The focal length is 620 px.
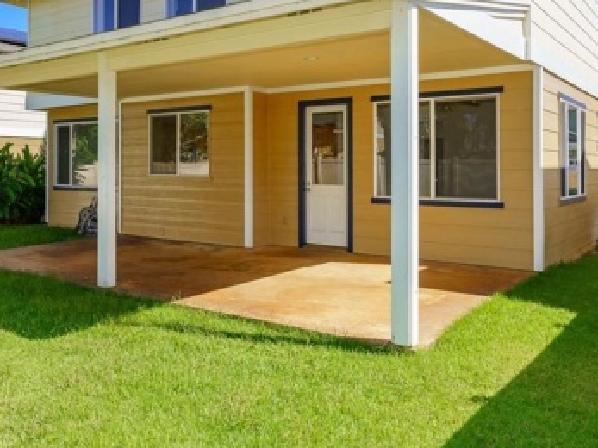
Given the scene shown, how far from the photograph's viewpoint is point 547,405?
174 inches

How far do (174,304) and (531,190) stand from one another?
4.91 meters

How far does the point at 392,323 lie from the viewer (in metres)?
5.53

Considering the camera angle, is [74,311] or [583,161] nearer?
[74,311]

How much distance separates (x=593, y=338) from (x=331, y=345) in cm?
221

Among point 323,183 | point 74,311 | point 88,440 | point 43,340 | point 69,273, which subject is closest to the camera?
point 88,440

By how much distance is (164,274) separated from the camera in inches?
319

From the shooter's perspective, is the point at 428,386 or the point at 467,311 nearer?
the point at 428,386

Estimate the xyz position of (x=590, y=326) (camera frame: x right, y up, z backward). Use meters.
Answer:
(2.43, -0.85, -6.39)

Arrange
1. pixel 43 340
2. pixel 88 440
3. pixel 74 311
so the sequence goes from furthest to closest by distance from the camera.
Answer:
1. pixel 74 311
2. pixel 43 340
3. pixel 88 440

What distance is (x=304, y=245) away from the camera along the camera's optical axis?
10585 millimetres

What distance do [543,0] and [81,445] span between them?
8.04 m

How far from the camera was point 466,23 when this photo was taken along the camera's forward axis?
6010mm

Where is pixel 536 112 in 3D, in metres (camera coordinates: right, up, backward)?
(2.84, 1.44, -8.62)

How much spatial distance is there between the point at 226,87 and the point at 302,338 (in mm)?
5783

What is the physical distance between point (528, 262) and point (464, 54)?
283 cm

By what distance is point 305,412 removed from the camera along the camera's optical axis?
13.1 ft

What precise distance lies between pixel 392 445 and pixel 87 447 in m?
1.62

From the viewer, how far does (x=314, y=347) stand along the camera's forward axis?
17.3 ft

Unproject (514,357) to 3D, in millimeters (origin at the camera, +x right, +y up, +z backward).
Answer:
(1512, -959, -5321)

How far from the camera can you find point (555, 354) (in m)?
5.49

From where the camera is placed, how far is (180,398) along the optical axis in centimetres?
405
